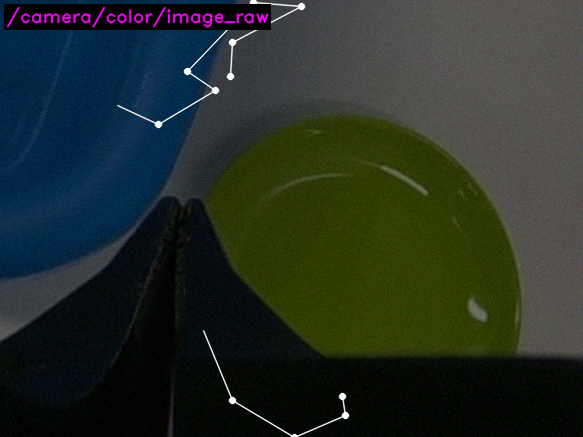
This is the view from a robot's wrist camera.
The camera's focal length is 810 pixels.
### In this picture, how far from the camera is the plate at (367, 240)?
14.4 inches.

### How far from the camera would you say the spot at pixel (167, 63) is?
It's roughly 8.1 inches from the lens.

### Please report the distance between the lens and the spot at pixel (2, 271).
7.5 inches, roughly.

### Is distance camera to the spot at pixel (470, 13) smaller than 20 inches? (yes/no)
Yes

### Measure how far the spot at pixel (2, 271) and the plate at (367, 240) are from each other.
Approximately 8.0 inches.

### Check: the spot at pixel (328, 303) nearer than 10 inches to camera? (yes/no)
No

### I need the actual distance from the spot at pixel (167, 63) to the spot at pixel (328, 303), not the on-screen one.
Somewhere around 7.0 inches.

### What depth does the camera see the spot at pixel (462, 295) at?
Estimated at 14.8 inches.

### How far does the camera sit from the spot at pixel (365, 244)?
That's 14.4 inches.

